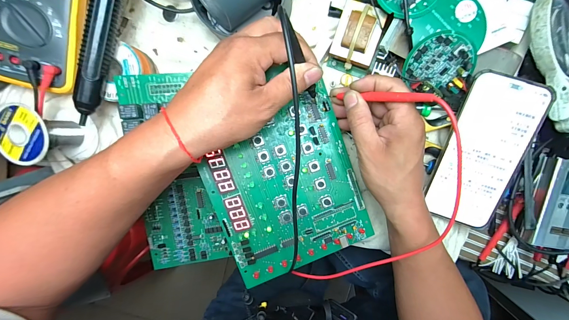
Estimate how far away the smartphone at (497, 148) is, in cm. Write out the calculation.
Edge pixels: (520, 79), (456, 220)
True size across the view ≈ 17.0 cm
Size in the image = √((520 - 456)² + (220 - 79)²) = 155 px
Focal length ≈ 270 px
Depth = focal length × true size / size in the image = 270 × 17.0 / 155 = 29.6 cm
